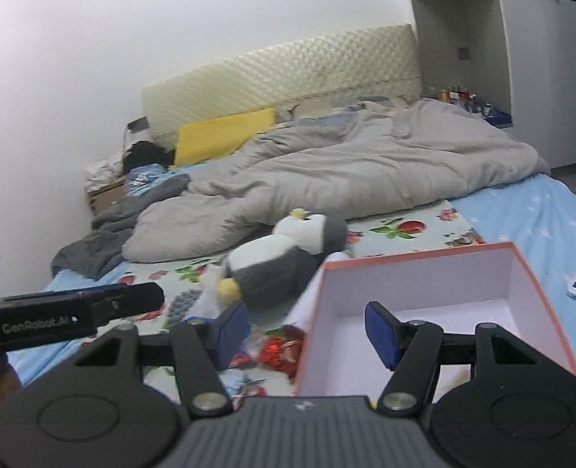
(1) Please tell me the depth of the spot at pixel (230, 257) as seen from the camera.
Solution: about 63 centimetres
(2) Can you see whether the spot at pixel (523, 85) or the spot at pixel (249, 35) is farther from the camera?
Solution: the spot at pixel (249, 35)
(3) camera to the spot at pixel (102, 189) distance pls
Solution: about 183 centimetres
(4) distance camera the spot at pixel (188, 64)
Solution: about 187 centimetres
(5) Depth to the spot at pixel (488, 12), please.
Solution: about 128 centimetres
